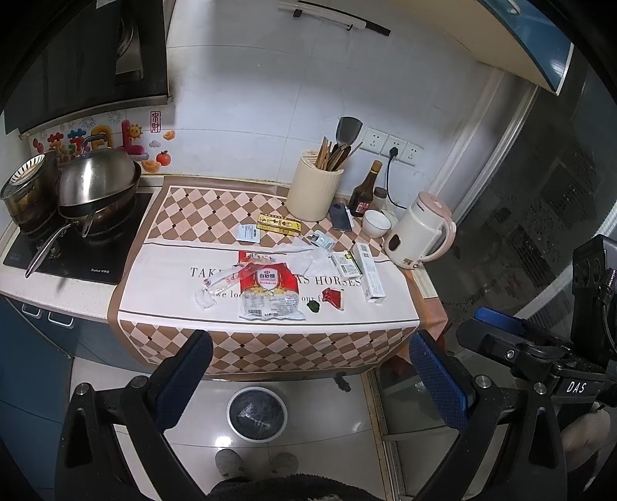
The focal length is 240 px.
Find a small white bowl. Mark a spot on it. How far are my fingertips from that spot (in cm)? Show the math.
Where the fingertips would meet: at (311, 324), depth ≈ 13.1 cm
Small white bowl: at (376, 222), depth ≈ 81.1 cm
Forward = object depth - fingertip depth = 81.1 - 13.1 = 68.0 cm
Right of the fingertips ≈ 23.2 cm
Down from the fingertips ≈ -17.7 cm
Straight-line distance = sqrt(forward^2 + right^2 + down^2) = sqrt(68.0^2 + 23.2^2 + (-17.7)^2) = 74.0 cm
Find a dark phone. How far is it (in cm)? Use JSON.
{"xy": [341, 217], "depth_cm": 84.7}
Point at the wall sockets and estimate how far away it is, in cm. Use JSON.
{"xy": [388, 144], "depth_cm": 75.3}
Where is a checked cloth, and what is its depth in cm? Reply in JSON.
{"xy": [216, 208], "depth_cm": 69.5}
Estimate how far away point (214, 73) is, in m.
0.469
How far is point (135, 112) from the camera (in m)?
0.466
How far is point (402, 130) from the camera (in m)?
0.711
